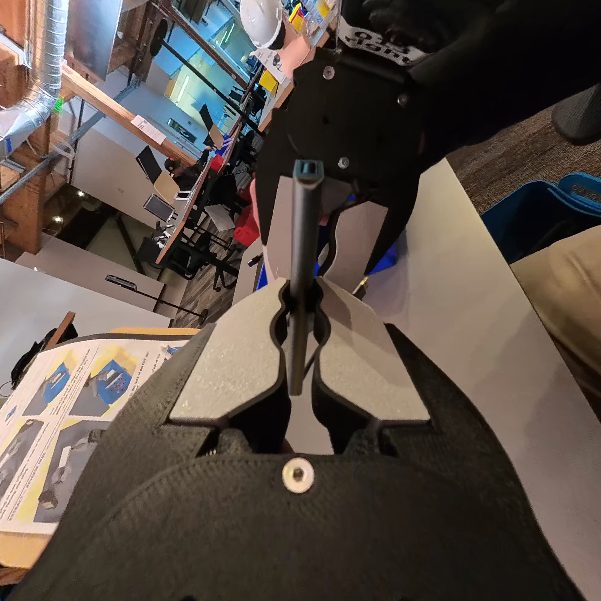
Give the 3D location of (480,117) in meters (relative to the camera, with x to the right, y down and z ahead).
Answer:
(0.129, -0.131, 0.181)

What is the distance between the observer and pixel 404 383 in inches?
2.82

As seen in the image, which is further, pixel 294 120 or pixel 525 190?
pixel 525 190

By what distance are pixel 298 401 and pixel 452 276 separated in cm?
33.0

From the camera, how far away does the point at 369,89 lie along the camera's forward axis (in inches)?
5.07

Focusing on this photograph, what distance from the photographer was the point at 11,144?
2.94 metres

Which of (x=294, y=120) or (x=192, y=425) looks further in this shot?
(x=294, y=120)

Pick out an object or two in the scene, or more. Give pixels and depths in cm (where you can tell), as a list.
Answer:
- grey table (471, 325): 30.0 cm
- blue bin (387, 260)
- slim grey USB hub (304, 227): 8.5 cm

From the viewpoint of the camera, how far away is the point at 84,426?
1.329ft

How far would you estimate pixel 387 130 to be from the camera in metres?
0.13

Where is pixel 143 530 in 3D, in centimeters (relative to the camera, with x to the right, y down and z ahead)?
(-2.6, 3.9, 4.2)

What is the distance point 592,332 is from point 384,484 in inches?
13.38

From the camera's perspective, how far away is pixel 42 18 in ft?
8.62

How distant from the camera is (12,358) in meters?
3.30

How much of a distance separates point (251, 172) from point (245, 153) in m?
0.39

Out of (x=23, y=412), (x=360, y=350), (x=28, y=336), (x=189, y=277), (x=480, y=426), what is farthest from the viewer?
(x=28, y=336)

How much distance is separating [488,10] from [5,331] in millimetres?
5178

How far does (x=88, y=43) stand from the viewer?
10.847 ft
